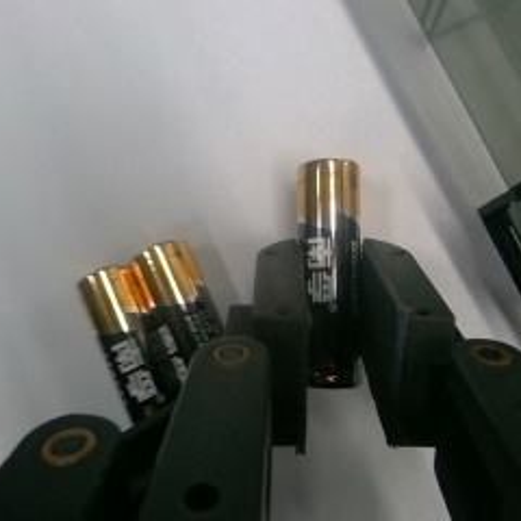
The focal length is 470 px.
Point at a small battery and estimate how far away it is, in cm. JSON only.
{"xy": [328, 176], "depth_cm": 8.7}
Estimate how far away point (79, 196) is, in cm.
12.3
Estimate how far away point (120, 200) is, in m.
0.122
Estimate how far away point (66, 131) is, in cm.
12.5
